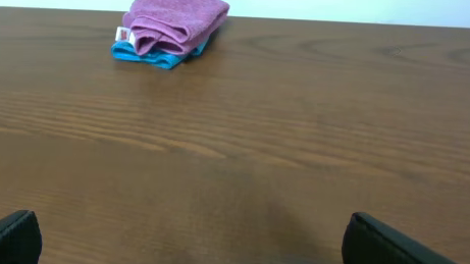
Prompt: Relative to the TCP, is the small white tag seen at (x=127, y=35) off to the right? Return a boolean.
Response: false

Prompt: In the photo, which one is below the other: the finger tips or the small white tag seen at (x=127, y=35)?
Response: the finger tips

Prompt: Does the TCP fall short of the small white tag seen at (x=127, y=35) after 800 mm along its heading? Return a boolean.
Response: false

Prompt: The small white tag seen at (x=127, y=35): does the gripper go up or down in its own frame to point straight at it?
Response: down

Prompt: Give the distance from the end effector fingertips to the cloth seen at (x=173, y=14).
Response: 39.7 cm

